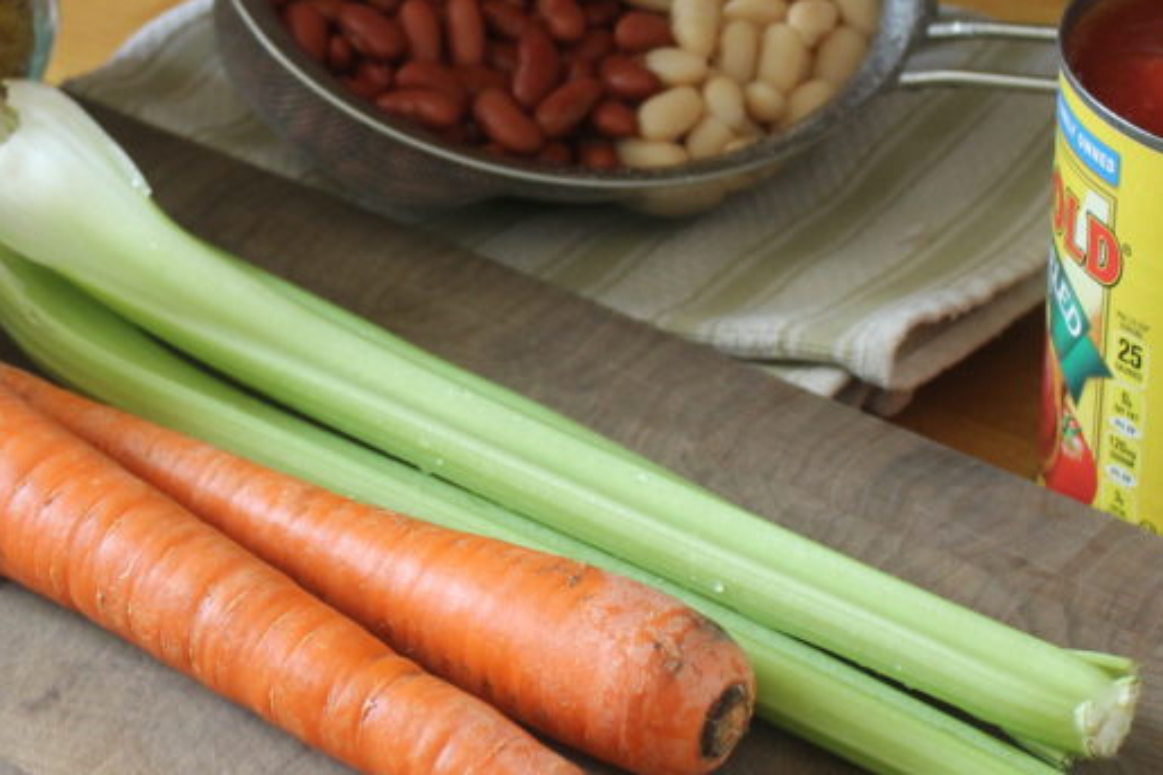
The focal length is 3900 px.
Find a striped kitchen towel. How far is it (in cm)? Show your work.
Location: (755, 258)
Edge pixels: (68, 86), (1039, 265)
Apparent span = √((1039 − 68)² + (265 − 86)²) = 987 px
Actual span ≈ 22.8 cm
Distance from the camera = focal length × actual span / apparent span = 3900 × 22.8 / 987 = 90.1 cm
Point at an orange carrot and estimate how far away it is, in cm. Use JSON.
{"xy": [204, 606], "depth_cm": 76.6}
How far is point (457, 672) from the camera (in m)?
0.765
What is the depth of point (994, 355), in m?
0.878
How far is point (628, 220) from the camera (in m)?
0.909
